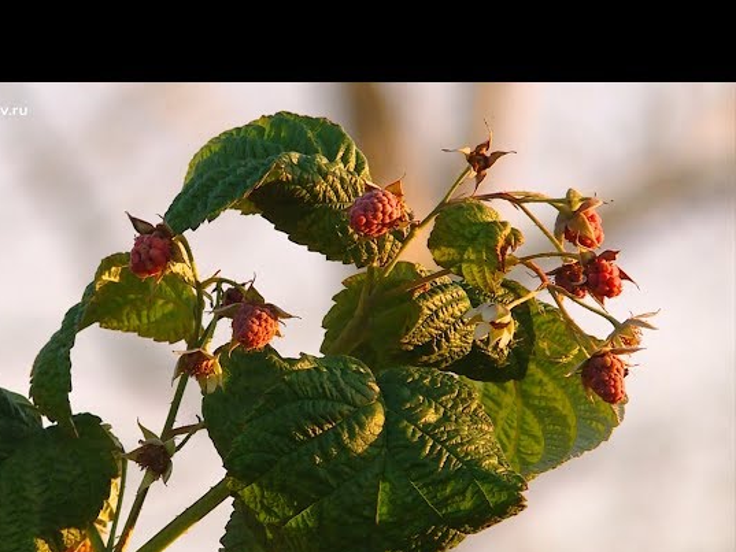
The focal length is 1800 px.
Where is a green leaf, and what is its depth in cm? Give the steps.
Pixel: (358, 465)
Edge pixels: (224, 456), (522, 481)
Size in pixels = √((522 − 224)² + (481 − 456)²) = 299 px
Real size ≈ 8.6 cm
Distance = focal length × real size / size in pixels = 1800 × 8.6 / 299 = 51.8 cm
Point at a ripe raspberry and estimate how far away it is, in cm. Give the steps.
Pixel: (376, 212)
Edge pixels: (350, 225), (400, 202)
Size in pixels = √((400 − 350)² + (225 − 202)²) = 55 px
Real size ≈ 1.7 cm
Distance = focal length × real size / size in pixels = 1800 × 1.7 / 55 = 55.6 cm
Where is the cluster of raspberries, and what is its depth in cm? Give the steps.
Pixel: (592, 277)
Edge pixels: (548, 273), (628, 276)
Size in pixels = √((628 − 548)² + (276 − 273)²) = 80 px
Real size ≈ 2.4 cm
Distance = focal length × real size / size in pixels = 1800 × 2.4 / 80 = 54.0 cm
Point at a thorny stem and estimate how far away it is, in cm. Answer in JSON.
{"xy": [144, 492], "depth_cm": 55.5}
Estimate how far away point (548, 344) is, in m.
0.600
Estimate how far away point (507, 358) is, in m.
0.592
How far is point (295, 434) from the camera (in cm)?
51.6
